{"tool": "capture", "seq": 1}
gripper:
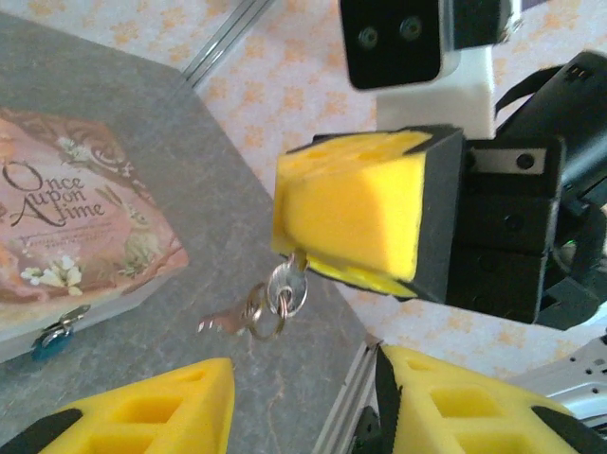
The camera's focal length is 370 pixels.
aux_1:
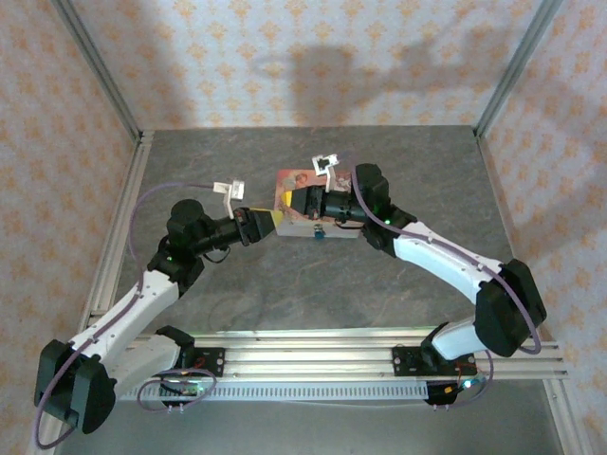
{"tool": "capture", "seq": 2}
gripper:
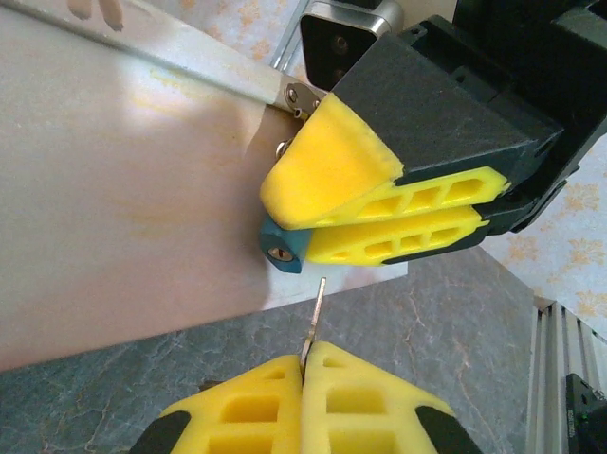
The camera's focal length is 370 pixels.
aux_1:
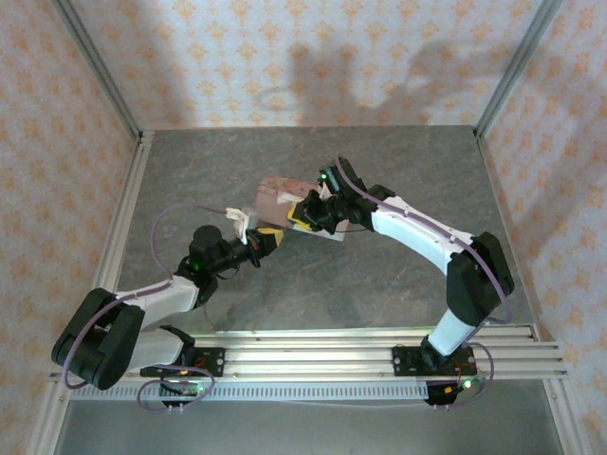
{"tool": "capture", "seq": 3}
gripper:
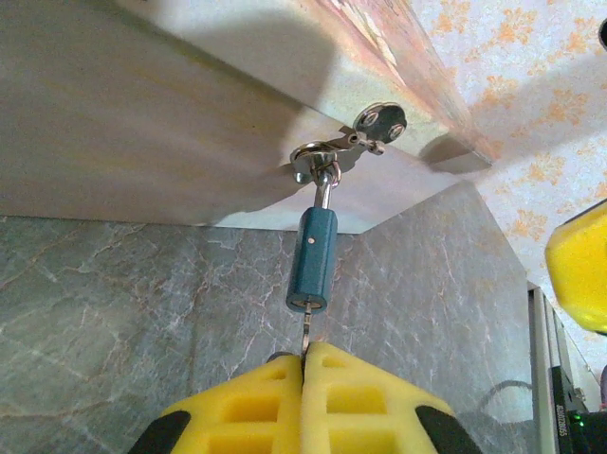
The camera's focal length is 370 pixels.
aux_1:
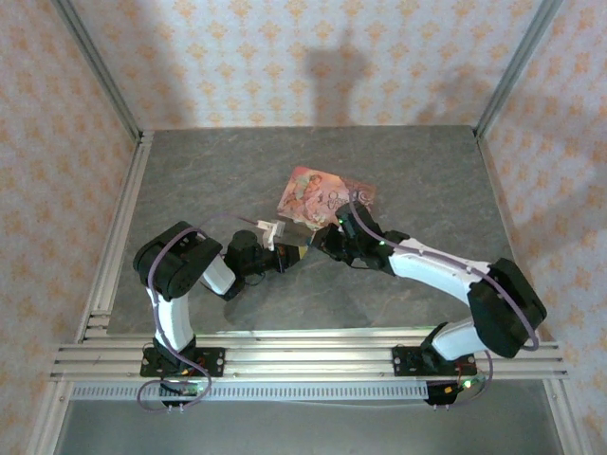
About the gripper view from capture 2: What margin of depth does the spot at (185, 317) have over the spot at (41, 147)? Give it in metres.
About 0.026m.
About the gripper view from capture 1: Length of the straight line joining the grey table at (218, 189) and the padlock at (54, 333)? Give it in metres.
The distance is about 0.416m.
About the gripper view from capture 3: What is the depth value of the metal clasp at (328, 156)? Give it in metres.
Somewhere near 0.107m.
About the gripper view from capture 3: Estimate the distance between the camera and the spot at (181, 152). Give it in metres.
The spot at (181, 152) sits about 0.092m away.
